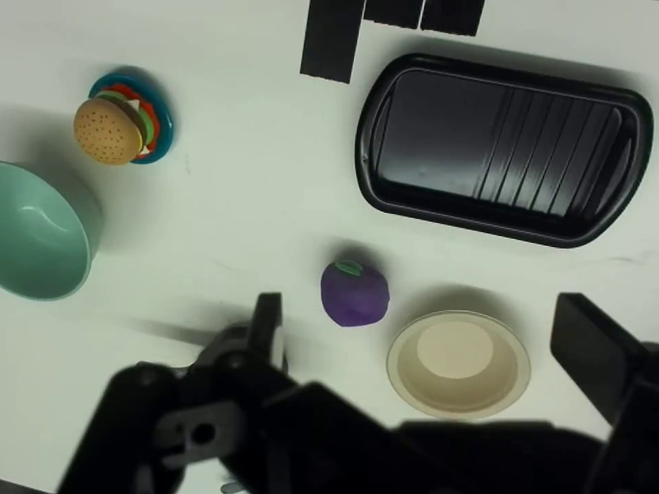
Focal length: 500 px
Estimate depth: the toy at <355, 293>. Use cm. 52.7 centimeters.
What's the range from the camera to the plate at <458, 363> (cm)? 61.6 centimeters.
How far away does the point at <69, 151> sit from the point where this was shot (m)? 0.578 meters.
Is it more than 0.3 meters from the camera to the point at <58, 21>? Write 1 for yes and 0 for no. 1
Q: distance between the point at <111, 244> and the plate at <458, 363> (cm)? 45.6 centimeters.
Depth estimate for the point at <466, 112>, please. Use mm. 479 millimeters.
